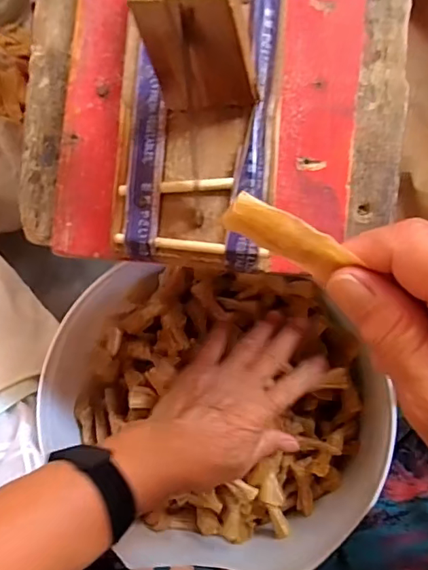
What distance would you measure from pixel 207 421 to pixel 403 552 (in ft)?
0.554

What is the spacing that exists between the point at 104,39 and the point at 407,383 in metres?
0.259

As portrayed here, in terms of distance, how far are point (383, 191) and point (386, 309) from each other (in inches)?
5.36

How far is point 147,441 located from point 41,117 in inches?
8.91

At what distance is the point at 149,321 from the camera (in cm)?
47.3

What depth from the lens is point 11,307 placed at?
0.568m

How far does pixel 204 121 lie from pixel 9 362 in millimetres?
321

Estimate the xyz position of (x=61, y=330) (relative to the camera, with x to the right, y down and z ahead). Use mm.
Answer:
(-124, 37, 420)

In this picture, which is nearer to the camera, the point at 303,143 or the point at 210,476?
the point at 303,143

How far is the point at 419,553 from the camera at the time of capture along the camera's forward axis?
0.350 m

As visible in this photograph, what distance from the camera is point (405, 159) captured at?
41.1cm

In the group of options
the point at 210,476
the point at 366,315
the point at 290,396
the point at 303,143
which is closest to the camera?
the point at 366,315

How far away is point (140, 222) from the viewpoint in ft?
0.889

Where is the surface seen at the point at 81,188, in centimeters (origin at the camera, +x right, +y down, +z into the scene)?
(-7.8, -5.6, 30.2)

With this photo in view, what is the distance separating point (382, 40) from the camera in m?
0.299

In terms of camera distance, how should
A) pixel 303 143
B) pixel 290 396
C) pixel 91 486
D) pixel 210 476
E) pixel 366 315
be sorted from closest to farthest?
pixel 366 315, pixel 303 143, pixel 91 486, pixel 210 476, pixel 290 396

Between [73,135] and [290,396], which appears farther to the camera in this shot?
[290,396]

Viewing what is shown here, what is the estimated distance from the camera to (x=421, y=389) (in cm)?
16.9

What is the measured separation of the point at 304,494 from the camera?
46.0cm

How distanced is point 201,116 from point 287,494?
36.0 cm

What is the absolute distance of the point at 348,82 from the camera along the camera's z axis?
288 millimetres

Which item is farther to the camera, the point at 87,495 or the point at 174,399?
the point at 174,399

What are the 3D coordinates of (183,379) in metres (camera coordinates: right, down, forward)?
(-0.025, 0.077, 0.411)
